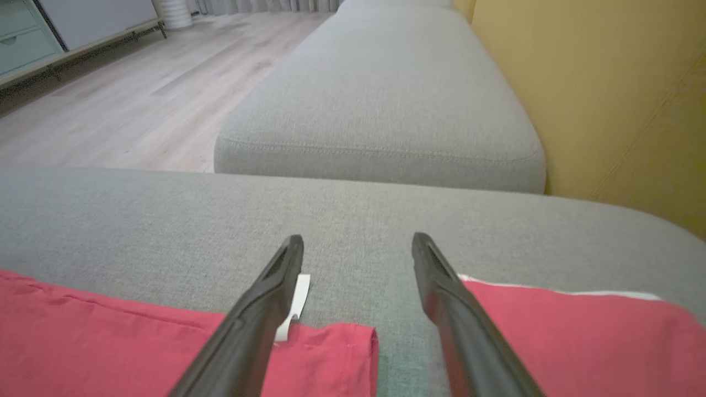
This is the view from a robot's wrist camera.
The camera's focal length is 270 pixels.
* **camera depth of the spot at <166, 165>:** 38 in
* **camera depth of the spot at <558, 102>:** 17 in
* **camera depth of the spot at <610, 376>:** 5 in
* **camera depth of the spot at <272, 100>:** 19 in
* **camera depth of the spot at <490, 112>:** 17 in
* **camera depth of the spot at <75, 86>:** 63 in
